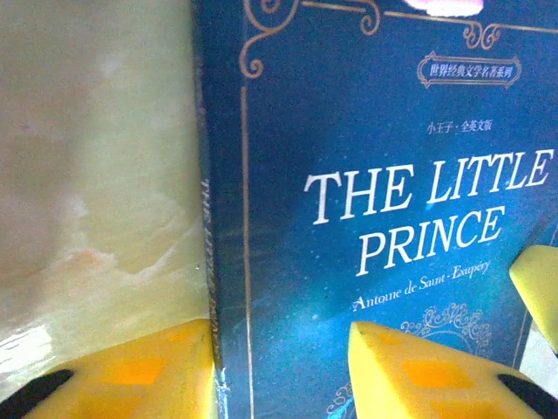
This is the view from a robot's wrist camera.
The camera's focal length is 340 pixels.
In this image, the depth of point [384, 109] is roughly 83 mm.
Measured point to point, point [145, 42] and point [119, 258] are 48 mm apart.
Relative to the camera, point [119, 258] sits at a depth of 80 mm.
Of point [189, 240] and point [13, 99], nearest the camera position is point [13, 99].
Point [288, 299] and point [187, 377] sit about 32 mm from each other.
Out of point [288, 299] and point [145, 42], the one further from the camera is point [288, 299].
The 3D distance between point [189, 240] and point [384, 109] comes to 58 mm.
